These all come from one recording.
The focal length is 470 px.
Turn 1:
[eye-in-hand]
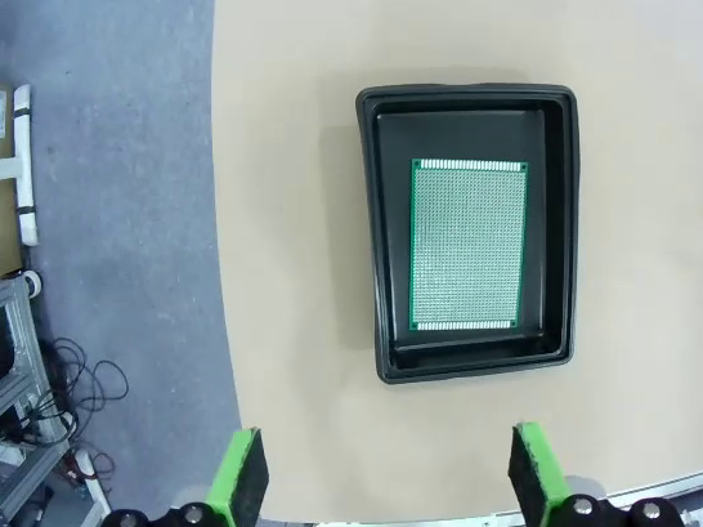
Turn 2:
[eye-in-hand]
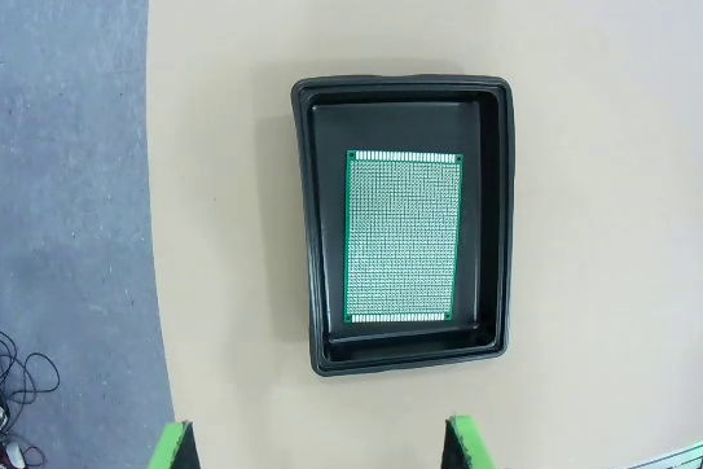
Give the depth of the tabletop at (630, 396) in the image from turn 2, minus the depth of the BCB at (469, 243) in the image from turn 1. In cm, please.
6.2 cm.
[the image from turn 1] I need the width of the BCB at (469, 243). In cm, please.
7.9 cm.
